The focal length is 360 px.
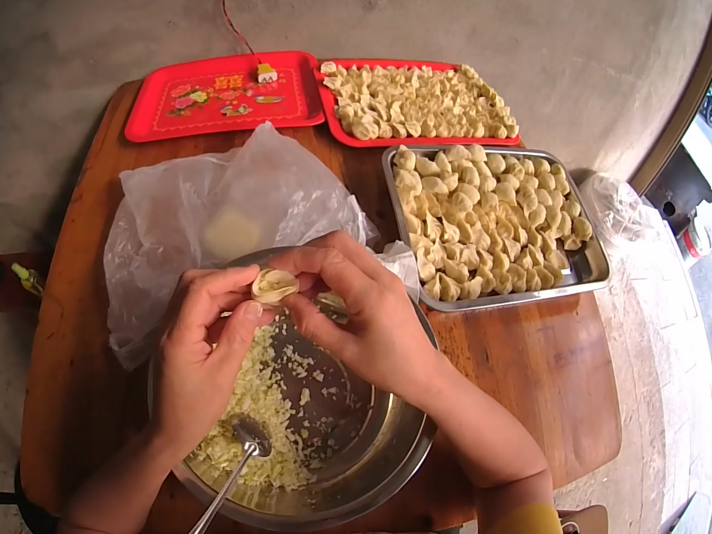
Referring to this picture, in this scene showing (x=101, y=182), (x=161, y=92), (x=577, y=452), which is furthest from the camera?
(x=161, y=92)

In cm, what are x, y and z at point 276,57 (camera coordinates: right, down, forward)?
(-14.8, -45.1, 67.4)

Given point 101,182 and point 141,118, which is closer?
point 101,182

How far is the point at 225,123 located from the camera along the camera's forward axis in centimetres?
57.2

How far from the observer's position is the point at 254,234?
447 millimetres

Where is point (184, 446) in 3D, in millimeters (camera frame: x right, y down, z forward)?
(-112, 129, 210)

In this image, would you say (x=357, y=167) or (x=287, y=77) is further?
(x=287, y=77)

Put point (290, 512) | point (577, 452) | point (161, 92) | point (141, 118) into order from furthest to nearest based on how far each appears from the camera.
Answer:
point (161, 92), point (141, 118), point (577, 452), point (290, 512)

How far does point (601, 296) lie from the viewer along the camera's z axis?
132.2cm

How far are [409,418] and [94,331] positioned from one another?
0.401m

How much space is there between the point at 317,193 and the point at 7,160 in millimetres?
1038

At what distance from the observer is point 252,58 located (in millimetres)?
663

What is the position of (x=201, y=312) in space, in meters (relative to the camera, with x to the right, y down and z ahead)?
(-0.097, 0.030, 0.213)

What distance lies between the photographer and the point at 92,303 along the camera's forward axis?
1.279 feet

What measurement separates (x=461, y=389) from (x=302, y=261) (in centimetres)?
15.9

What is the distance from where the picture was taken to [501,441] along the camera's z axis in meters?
0.277

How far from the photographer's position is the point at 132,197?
0.422 metres

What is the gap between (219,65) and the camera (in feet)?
2.145

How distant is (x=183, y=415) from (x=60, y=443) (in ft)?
0.943

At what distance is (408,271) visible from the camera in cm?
39.9

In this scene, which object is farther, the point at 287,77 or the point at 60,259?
the point at 287,77

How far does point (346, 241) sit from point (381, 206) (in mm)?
300

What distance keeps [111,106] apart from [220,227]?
0.467 metres
